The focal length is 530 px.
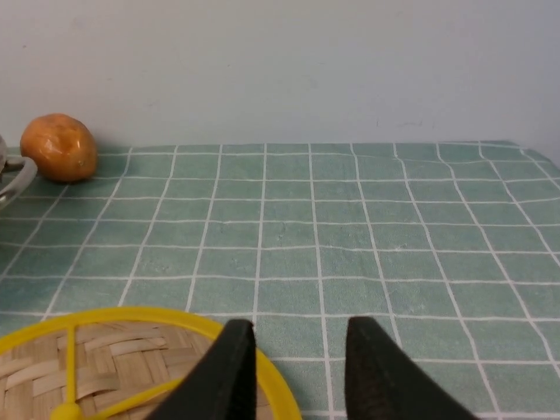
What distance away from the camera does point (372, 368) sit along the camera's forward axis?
9.2 cm

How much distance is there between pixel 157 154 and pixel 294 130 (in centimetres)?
14.6

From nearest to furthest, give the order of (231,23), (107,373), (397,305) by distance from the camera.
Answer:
(107,373) < (397,305) < (231,23)

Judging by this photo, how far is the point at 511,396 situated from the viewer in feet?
0.939

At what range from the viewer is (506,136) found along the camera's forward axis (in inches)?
22.14

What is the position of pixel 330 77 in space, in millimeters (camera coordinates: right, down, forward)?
(50, -131, 528)

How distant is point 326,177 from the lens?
0.513 m

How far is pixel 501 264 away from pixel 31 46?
463 mm

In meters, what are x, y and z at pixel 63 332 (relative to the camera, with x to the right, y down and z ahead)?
(-0.124, 0.071, 0.306)

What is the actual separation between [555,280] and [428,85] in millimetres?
241

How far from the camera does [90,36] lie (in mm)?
505

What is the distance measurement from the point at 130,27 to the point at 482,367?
1.364 feet

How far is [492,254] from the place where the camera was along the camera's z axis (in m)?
0.401

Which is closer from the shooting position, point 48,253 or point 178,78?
point 48,253

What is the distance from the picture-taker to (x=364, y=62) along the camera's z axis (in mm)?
519

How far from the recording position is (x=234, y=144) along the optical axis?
572mm

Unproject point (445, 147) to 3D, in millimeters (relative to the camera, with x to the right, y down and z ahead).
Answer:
(176, -67, 562)

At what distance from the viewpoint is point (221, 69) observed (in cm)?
52.4

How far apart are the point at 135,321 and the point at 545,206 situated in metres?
0.353

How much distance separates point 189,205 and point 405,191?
0.197 metres

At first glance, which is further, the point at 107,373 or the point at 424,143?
the point at 424,143

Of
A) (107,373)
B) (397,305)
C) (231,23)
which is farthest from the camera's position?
(231,23)

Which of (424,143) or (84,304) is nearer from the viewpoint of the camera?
(84,304)
